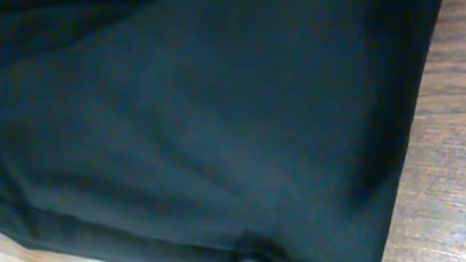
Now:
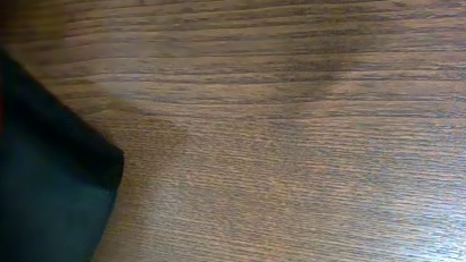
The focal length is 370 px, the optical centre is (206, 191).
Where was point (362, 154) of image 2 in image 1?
out of view
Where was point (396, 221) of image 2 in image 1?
out of view
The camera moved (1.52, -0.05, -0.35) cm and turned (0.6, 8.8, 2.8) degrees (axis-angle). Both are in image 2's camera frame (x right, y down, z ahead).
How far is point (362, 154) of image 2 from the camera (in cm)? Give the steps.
Same point in image 1: out of view, so can't triangulate
Depth ≈ 14.4 cm
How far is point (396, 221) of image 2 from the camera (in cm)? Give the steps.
Same point in image 1: out of view, so can't triangulate
Depth ≈ 14.8 cm
